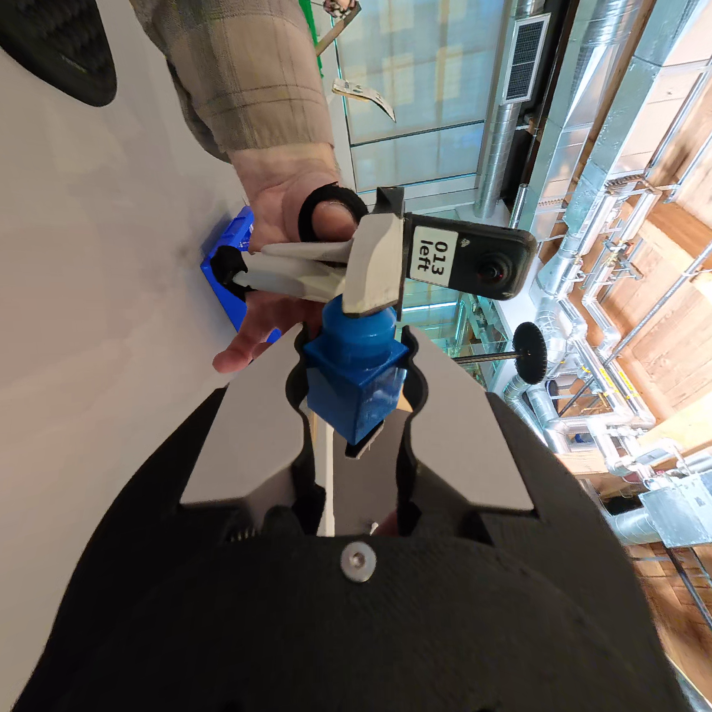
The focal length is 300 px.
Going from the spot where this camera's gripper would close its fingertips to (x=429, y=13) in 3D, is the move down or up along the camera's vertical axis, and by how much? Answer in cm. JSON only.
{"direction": "up", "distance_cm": 402.7}

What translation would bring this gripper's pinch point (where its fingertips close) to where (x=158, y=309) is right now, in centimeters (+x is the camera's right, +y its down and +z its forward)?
(-24.1, -4.1, 21.2)

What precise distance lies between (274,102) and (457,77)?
5.41 metres

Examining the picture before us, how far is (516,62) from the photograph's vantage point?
10.675 feet

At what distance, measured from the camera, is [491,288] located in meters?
0.20

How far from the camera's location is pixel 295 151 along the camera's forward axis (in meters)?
0.19

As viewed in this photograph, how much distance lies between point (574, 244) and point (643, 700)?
144.11 inches

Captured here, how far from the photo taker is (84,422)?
0.862ft

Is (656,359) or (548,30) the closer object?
(656,359)

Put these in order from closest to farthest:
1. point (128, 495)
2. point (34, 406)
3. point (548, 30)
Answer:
point (128, 495)
point (34, 406)
point (548, 30)

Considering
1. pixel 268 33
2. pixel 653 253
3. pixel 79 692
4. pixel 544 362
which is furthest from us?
pixel 653 253

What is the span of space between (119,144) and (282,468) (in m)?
0.45

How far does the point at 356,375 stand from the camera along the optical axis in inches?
4.31

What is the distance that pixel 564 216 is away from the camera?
9.467 feet

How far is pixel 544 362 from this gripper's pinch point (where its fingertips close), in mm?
1949

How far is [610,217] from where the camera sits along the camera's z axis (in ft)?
8.26

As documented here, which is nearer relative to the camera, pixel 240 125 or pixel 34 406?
pixel 240 125

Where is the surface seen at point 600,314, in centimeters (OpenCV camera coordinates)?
(237.6, -40.2, 290.2)

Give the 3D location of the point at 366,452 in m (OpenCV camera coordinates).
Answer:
(0.017, 0.148, 0.458)

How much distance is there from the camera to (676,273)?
2.49m

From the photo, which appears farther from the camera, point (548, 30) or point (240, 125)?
point (548, 30)

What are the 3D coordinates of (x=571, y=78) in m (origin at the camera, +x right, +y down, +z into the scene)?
(1.788, -2.305, 2.481)

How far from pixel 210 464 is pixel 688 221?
3.57 metres

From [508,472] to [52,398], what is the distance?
32.8 centimetres

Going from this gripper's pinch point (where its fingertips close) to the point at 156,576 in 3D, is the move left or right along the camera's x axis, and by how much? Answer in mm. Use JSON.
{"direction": "left", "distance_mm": 34}

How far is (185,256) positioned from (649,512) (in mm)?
2949

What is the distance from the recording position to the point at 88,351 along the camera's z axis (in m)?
0.27
